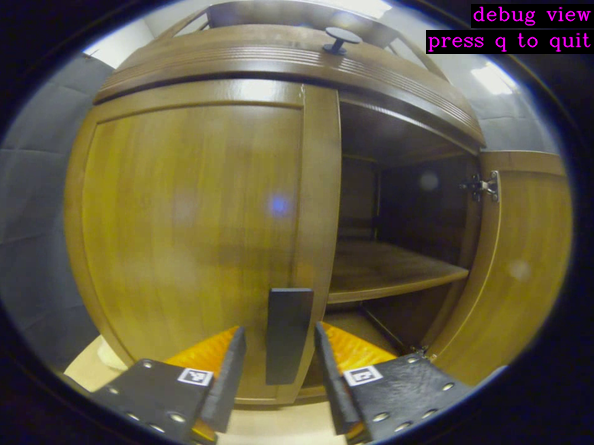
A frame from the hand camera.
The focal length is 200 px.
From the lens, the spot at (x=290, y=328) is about 12.9 cm away.
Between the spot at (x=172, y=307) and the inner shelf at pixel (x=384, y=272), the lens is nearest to the spot at (x=172, y=307).
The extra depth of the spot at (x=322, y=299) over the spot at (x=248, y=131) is 2.6 cm.
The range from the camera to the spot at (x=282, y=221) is 14.9 cm.
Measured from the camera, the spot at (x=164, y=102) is 11.5 cm away.
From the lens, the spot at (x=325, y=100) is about 14.5 cm away.
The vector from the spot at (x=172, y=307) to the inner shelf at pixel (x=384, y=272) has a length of 25.7 cm.
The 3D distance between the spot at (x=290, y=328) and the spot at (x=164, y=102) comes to 24.3 cm.
